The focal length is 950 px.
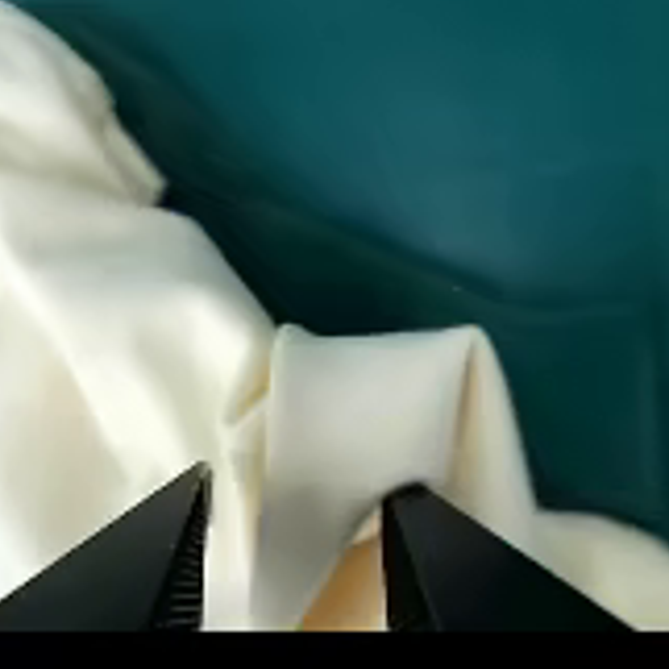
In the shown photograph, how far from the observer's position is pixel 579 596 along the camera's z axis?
0.380 feet

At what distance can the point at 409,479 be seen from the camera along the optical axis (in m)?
0.15

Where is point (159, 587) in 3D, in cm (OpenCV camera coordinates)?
(-2.3, 3.4, 12.4)

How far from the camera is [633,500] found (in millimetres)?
225

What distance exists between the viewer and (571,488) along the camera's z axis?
231mm

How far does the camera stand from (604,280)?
22.0cm

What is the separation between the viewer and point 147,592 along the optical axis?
0.12 m

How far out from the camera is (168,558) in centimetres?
12.9

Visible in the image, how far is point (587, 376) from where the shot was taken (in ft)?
0.73

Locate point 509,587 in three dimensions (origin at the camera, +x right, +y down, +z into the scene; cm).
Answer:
(2.1, 3.1, 11.7)

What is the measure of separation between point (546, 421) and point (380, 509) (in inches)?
3.42

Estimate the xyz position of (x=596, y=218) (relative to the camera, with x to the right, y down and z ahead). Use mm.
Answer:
(58, -26, 219)

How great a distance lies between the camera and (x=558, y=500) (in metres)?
0.23
